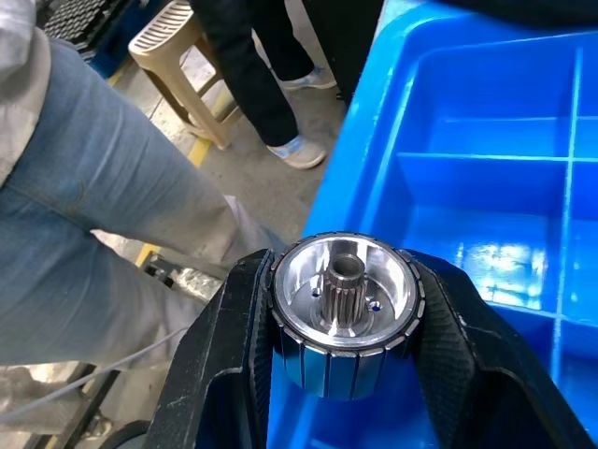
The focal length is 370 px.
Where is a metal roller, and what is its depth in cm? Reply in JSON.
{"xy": [349, 301], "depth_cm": 7.7}
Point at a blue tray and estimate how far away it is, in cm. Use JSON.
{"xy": [463, 163], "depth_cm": 13.2}
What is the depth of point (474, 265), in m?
0.15
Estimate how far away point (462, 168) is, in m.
0.14
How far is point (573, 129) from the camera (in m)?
0.13
